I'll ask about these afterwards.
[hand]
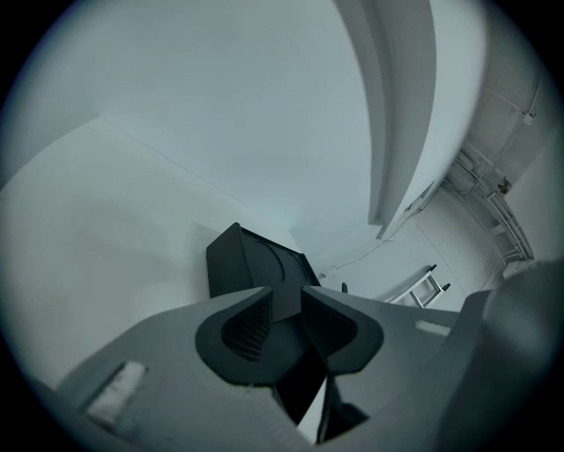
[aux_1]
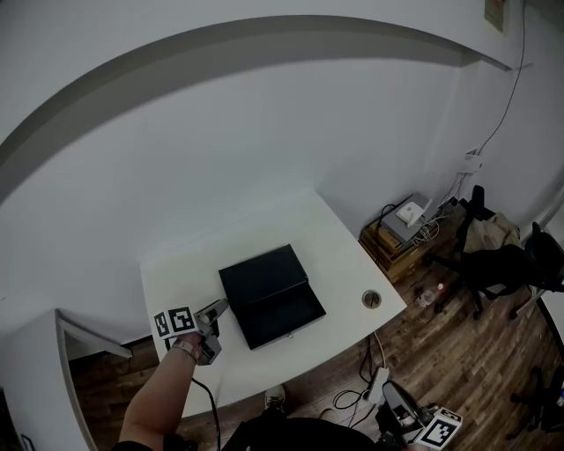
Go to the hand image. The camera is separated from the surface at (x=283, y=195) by 46.9 centimeters.
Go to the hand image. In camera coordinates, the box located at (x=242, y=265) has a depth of 13.5 centimeters.
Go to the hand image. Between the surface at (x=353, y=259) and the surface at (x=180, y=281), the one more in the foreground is the surface at (x=180, y=281).
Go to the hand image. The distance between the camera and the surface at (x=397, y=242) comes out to 159.1 centimeters.
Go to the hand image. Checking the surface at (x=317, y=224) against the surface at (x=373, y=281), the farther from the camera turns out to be the surface at (x=373, y=281).
